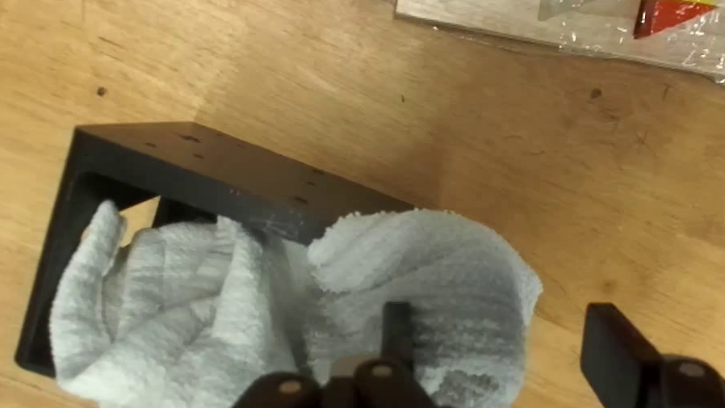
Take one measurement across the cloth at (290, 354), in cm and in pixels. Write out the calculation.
True span ~ 14.0 cm
Edges: (51, 347), (524, 361)
Span in pixels = sqrt((524 - 51)**2 + (361 - 347)**2) = 473 px
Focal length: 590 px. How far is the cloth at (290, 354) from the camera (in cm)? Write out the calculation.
Distance = focal length * true span / span in pixels = 590 * 14.0 / 473 = 17.5 cm
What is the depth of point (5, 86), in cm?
28.8
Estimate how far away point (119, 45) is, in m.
0.288
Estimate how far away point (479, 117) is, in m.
0.308
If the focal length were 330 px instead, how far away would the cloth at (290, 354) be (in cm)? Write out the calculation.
Distance = focal length * true span / span in pixels = 330 * 14.0 / 473 = 9.8 cm
